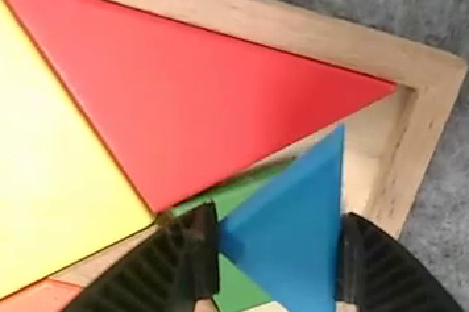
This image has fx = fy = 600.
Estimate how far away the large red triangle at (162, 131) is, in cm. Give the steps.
Physical span ~ 4.8 cm
Opposite edges: (143, 198), (193, 25)
Span in pixels = sqrt((193 - 143)**2 + (198 - 25)**2) = 180 px
Depth = focal length * physical span / span in pixels = 600 * 4.8 / 180 = 16.0 cm
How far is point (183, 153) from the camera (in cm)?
15.5
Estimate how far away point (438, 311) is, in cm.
9.6
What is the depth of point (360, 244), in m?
0.115
